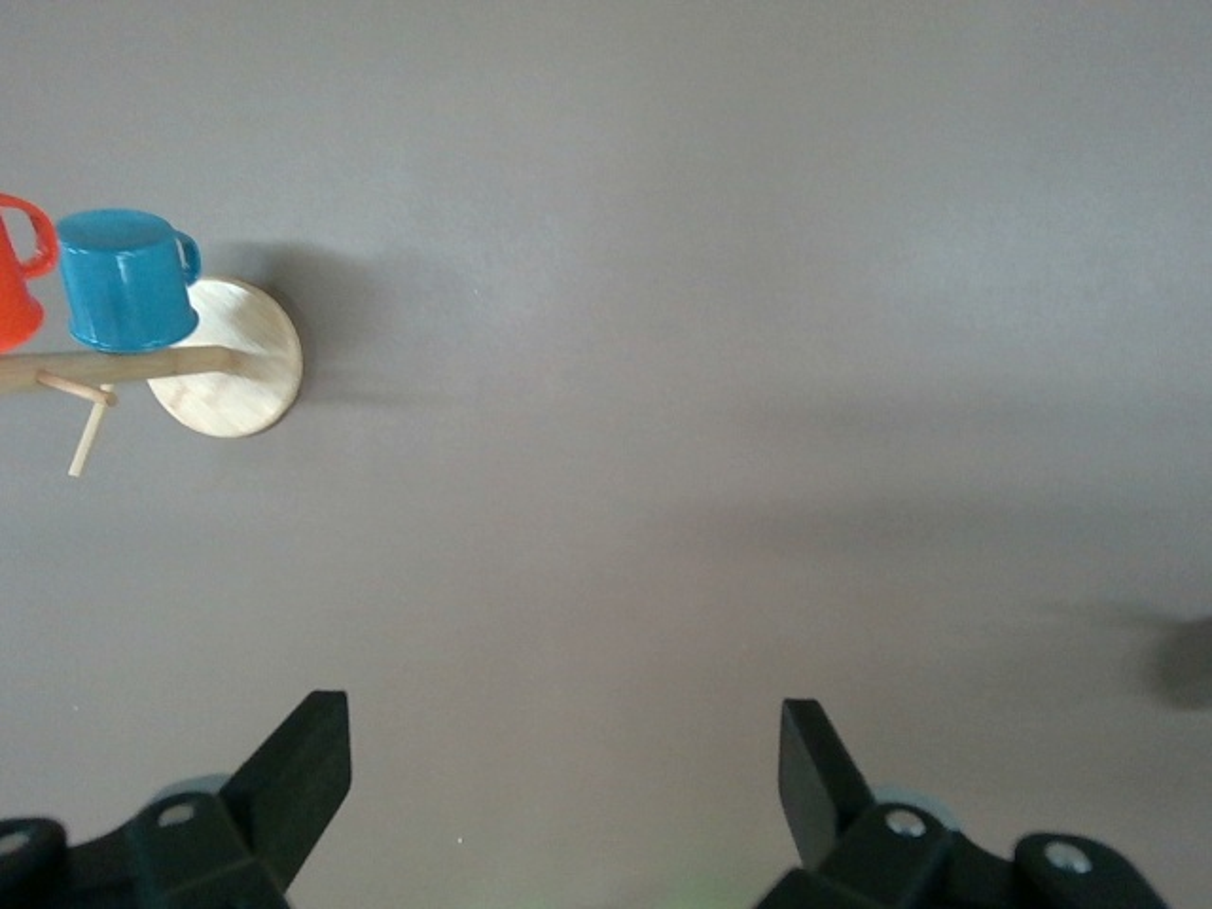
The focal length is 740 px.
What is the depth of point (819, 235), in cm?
57.6
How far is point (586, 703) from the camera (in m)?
0.653
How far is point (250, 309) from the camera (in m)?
0.586
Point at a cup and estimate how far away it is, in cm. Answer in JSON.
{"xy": [133, 266], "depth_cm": 43.9}
